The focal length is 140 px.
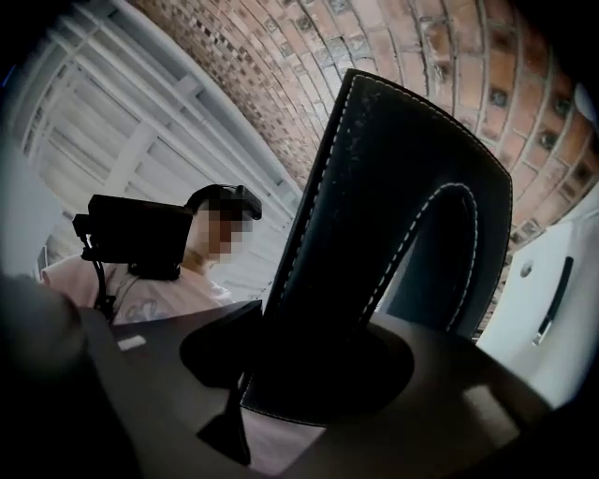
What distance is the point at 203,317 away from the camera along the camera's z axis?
58mm

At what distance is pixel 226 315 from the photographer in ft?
0.212

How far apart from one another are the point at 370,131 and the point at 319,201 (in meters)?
0.037

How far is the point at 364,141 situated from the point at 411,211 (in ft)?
0.111

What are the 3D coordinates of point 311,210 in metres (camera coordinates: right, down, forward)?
(0.005, -0.011, 0.063)

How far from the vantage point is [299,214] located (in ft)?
0.214

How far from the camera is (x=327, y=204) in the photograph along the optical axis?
0.058m

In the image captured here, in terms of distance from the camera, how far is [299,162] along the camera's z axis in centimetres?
106.0

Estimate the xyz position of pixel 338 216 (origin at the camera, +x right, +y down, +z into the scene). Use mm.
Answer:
(16, -8, 56)

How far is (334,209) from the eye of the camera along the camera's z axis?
57mm

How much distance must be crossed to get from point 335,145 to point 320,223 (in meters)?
0.035

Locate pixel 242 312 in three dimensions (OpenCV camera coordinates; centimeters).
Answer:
(-3.1, 4.3, 7.0)

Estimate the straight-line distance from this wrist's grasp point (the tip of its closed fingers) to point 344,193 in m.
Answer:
0.091

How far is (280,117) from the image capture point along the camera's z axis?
669mm

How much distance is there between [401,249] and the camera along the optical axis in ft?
0.170

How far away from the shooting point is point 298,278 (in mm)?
65

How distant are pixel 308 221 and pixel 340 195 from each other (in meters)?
0.018

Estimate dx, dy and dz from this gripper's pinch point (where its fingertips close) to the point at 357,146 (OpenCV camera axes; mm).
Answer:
(31, -90, -57)

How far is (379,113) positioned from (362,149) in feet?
0.062
